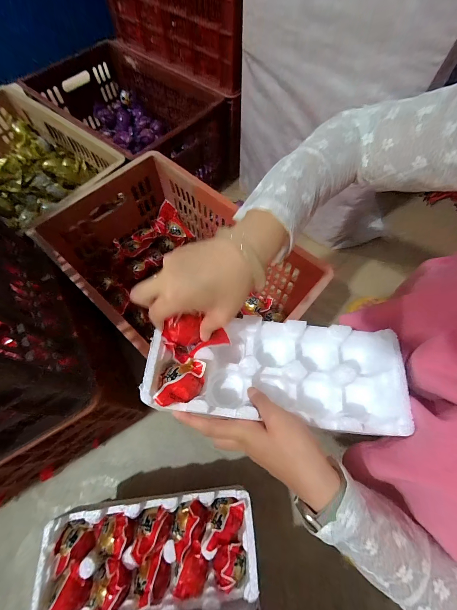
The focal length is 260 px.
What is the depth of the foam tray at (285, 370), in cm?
32.4
